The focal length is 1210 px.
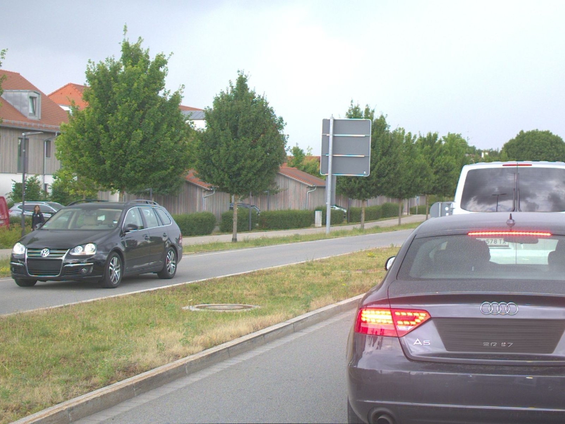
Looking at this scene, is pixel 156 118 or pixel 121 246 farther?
pixel 156 118

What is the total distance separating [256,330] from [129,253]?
26.7 ft

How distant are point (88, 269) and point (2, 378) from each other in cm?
1082

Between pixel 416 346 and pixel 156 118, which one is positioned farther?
pixel 156 118

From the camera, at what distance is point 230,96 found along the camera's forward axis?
1975 inches

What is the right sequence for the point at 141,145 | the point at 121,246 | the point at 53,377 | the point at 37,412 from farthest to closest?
the point at 141,145 → the point at 121,246 → the point at 53,377 → the point at 37,412

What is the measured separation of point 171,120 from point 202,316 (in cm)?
2417

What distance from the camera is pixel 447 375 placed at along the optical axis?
20.2 feet

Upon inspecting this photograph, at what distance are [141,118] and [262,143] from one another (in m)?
12.2

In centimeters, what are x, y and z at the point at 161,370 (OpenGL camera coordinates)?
(-99, -130, -998)

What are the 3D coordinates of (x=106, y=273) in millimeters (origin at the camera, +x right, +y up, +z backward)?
(-2831, -988, -19465)

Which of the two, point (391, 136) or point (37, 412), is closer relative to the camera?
point (37, 412)

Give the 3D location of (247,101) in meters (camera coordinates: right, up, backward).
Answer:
(-1.47, 4.57, -50.47)

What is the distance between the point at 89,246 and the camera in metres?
19.6

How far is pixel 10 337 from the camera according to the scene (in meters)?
11.9

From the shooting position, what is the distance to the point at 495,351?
609 cm

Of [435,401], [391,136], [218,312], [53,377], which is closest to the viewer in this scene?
[435,401]

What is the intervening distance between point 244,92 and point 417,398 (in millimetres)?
45436

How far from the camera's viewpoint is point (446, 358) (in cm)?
615

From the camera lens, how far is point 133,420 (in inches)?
326

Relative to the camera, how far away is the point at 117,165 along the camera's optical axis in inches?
1497

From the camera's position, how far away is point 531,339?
607 centimetres

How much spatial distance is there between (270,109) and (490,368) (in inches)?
1736
